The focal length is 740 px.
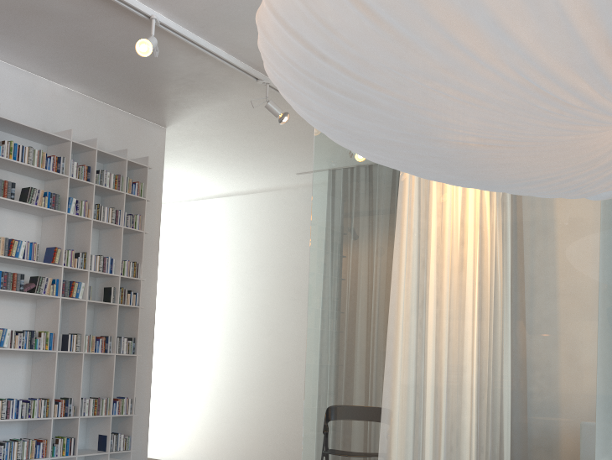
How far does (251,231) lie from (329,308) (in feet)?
14.8

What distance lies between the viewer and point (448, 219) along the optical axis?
2.77m

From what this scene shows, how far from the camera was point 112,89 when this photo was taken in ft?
16.0

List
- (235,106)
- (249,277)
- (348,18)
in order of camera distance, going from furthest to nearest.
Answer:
(249,277) > (235,106) > (348,18)

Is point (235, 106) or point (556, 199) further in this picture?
point (235, 106)

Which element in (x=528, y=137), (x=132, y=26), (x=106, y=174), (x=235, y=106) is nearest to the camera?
(x=528, y=137)

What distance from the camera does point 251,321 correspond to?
7240 mm

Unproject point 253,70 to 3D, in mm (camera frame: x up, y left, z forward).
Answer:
(941, 314, 4486)

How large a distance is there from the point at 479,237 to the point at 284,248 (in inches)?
180

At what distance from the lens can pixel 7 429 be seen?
13.9ft

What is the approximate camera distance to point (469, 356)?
8.63ft

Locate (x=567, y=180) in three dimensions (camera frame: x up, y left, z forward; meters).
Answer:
(0.10, -0.52, 1.54)

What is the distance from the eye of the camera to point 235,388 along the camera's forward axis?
721cm

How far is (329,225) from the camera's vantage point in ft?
9.98

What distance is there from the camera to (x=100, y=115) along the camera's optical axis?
509 cm

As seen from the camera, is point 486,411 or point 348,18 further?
point 486,411

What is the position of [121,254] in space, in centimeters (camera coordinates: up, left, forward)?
(-17, 128, 512)

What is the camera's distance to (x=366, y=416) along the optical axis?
2.80 metres

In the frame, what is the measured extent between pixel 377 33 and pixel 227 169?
5751mm

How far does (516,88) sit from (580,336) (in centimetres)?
158

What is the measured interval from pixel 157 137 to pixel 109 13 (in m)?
1.77

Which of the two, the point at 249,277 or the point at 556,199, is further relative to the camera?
the point at 249,277

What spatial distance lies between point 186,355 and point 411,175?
5.24m
